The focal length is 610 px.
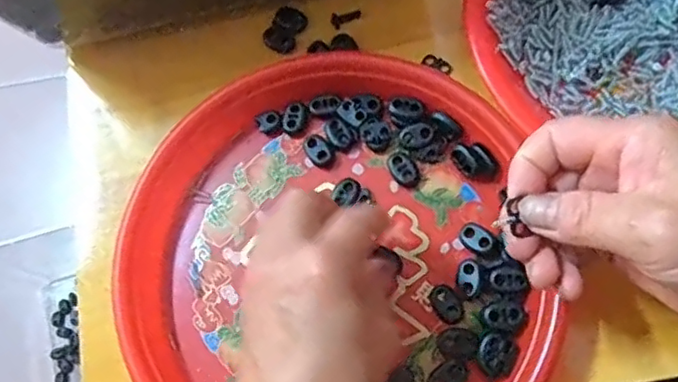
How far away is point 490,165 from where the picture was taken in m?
0.34

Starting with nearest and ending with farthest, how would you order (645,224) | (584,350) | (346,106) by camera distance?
(645,224) → (584,350) → (346,106)

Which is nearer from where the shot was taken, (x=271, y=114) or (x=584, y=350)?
(x=584, y=350)

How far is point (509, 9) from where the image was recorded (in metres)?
0.36

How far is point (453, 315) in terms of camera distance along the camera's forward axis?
1.075ft

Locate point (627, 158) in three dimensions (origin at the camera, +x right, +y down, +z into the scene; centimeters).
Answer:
(11.6, -1.3, 24.6)

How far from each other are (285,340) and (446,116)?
0.17 metres

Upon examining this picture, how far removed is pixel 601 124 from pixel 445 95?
4.12 inches

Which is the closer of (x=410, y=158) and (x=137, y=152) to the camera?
(x=410, y=158)

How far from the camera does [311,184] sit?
360 mm

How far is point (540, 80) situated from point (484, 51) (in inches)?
1.48

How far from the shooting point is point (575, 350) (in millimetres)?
325

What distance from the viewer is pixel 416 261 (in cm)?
34.0

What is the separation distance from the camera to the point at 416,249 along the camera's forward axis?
1.120 feet

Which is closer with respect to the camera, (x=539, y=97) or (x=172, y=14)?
(x=539, y=97)

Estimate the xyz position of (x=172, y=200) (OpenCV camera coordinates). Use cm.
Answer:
(-9.9, 0.6, 36.1)

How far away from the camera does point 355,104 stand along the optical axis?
362 millimetres

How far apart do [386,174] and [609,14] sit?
16.0 centimetres

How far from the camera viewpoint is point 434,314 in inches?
12.99

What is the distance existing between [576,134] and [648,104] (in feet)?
0.38

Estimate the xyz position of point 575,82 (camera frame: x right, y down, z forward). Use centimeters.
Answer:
(13.7, -6.3, 35.2)

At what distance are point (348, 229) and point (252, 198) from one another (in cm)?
11.3

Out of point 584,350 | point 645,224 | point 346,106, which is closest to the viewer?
point 645,224
